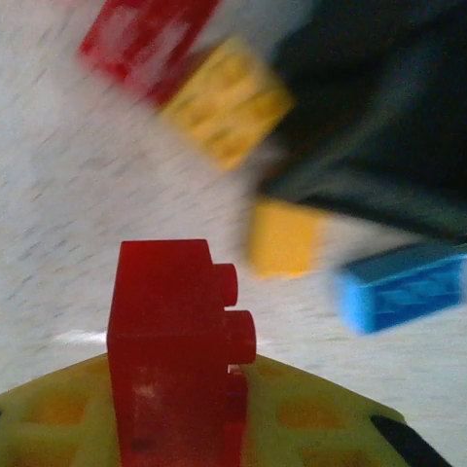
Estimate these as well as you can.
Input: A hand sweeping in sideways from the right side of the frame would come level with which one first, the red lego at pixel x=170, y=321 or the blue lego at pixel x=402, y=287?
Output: the blue lego
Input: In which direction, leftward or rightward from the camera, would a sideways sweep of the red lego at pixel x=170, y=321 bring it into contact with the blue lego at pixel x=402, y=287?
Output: rightward
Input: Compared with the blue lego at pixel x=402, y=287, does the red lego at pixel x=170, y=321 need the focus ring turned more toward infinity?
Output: no
